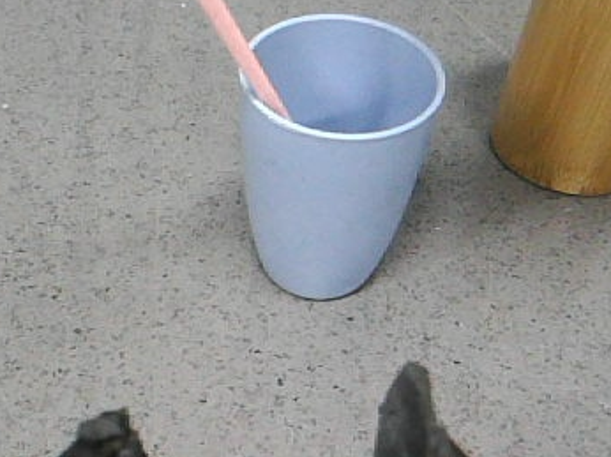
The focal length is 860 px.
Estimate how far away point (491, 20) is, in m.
0.554
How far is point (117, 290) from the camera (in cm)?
39.0
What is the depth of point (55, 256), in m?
0.401
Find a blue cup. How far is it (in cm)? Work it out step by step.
Location: (362, 87)
Edge pixels: (282, 287), (363, 18)
Apparent span = sqrt((363 - 282)**2 + (287 - 18)**2) = 281 px
True span ~ 11.9 cm
Depth = focal length * true span / apparent span = 860 * 11.9 / 281 = 36.4 cm
